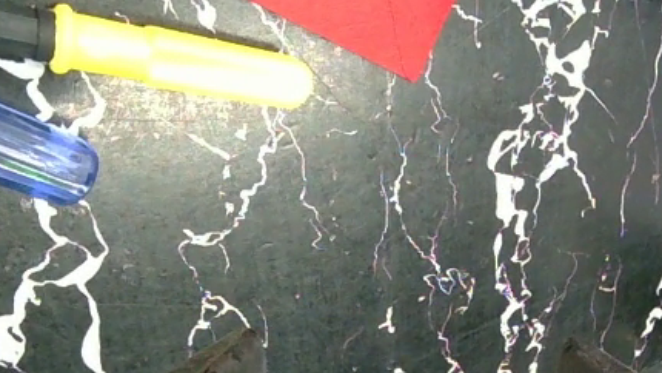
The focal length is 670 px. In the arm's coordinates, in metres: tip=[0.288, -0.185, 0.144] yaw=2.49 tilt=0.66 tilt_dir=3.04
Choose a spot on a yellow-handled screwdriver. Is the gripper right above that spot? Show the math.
Yellow-handled screwdriver: at (177, 56)
Spot straight below the gripper: (218, 157)
Error right in the picture ≈ -0.012 m
Error up in the picture ≈ 0.042 m
Picture right, in the arm's axes = (cos(yaw), sin(yaw)) = (cos(2.49), sin(2.49)) = (-0.795, 0.606)
Picture up, in the arm's axes = (-sin(yaw), cos(yaw)) = (-0.606, -0.795)
Move = error right × picture right + error up × picture up = -0.012 × (-0.795, 0.606) + 0.042 × (-0.606, -0.795) = (-0.016, -0.041) m
New position = tip + move = (0.288, -0.185) + (-0.016, -0.041) = (0.272, -0.226) m
Distance to move = √((-0.016)² + (-0.041)²) = 0.044 m
Lined up (within 0.02 m)? 0.044 ≥ 0.02, so no
